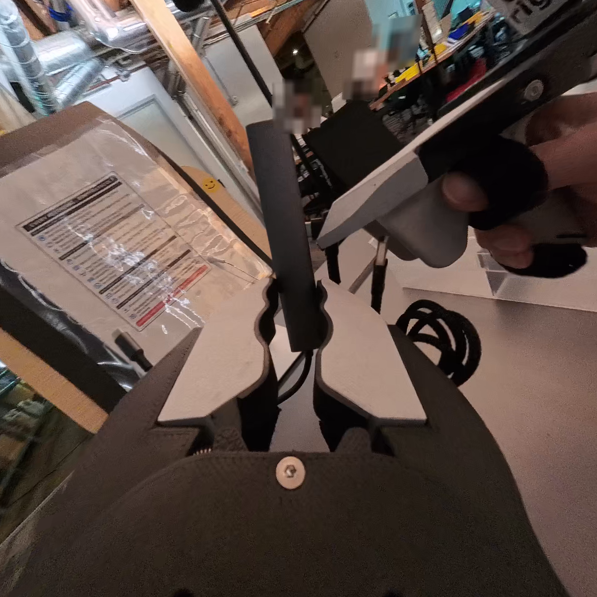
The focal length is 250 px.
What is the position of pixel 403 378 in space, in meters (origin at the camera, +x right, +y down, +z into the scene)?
(0.031, 0.023, 0.073)

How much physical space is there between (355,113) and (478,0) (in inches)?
232.38

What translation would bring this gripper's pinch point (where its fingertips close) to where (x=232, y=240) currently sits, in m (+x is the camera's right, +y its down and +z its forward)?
(-0.100, -0.080, 0.239)

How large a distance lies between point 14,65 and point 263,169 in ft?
10.894

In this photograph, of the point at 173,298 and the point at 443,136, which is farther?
the point at 173,298

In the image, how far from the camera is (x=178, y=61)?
232.2 centimetres

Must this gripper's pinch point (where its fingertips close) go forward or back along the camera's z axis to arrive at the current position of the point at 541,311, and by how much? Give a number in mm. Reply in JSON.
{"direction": "forward", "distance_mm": 125}

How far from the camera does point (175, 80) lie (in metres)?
3.420

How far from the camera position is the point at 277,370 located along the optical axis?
17.03 inches

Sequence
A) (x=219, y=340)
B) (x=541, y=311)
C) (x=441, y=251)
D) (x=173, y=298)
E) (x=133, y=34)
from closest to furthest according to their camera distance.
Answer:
1. (x=219, y=340)
2. (x=441, y=251)
3. (x=541, y=311)
4. (x=173, y=298)
5. (x=133, y=34)

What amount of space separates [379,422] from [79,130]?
1.547 feet

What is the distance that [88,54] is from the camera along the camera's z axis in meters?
2.406

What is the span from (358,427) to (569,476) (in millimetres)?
227

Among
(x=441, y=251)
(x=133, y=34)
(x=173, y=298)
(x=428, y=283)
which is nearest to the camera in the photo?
(x=441, y=251)

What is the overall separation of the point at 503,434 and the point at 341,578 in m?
0.252

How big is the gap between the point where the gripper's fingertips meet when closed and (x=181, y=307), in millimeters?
253

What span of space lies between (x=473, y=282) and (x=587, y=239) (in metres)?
0.192

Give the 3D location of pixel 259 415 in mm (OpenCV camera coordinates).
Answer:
(-11, 34, 73)

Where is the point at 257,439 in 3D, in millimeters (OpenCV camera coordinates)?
(-54, 186, 331)

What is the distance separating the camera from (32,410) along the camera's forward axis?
3762mm

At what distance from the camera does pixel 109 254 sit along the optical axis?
0.320 m

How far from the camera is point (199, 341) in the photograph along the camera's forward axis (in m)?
0.087

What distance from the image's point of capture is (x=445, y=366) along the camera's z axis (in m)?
0.119

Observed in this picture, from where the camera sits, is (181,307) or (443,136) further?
(181,307)

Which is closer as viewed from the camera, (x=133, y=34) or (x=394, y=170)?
(x=394, y=170)

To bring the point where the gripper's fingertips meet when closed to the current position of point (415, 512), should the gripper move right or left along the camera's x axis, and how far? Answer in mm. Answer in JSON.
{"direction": "right", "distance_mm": 21}

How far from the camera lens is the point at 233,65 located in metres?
4.432
